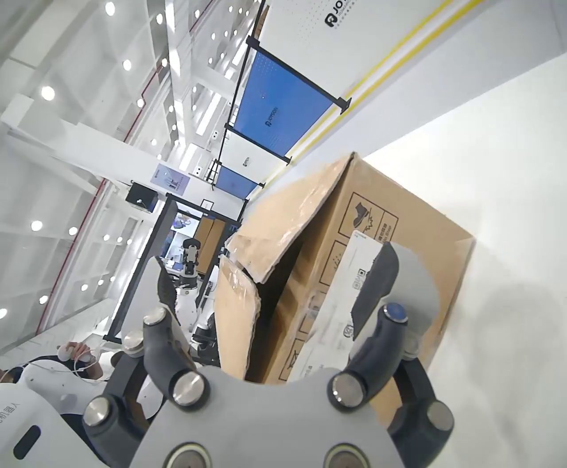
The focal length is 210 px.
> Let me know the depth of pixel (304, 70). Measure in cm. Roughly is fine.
204 cm
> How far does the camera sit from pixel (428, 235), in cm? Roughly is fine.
19 cm
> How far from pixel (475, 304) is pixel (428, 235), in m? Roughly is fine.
0.07 m
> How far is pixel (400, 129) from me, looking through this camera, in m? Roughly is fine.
1.35 m
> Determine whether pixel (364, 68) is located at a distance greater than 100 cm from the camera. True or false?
true
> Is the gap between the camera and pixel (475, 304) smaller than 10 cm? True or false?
false
